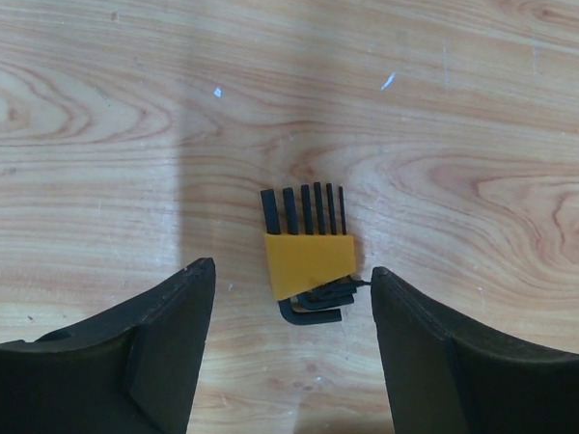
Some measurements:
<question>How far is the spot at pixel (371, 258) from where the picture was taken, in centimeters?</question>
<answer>It's about 16.2 cm away.</answer>
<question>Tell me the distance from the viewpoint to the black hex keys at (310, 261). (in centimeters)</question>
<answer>Roughly 15.3 cm from the viewpoint.</answer>
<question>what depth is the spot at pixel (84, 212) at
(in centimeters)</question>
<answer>Roughly 14.8 cm.</answer>
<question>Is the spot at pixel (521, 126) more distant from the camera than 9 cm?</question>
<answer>Yes.</answer>
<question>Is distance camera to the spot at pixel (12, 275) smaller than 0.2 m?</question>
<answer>Yes.</answer>
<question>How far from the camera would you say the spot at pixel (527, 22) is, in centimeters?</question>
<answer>Looks like 14.1 cm.</answer>
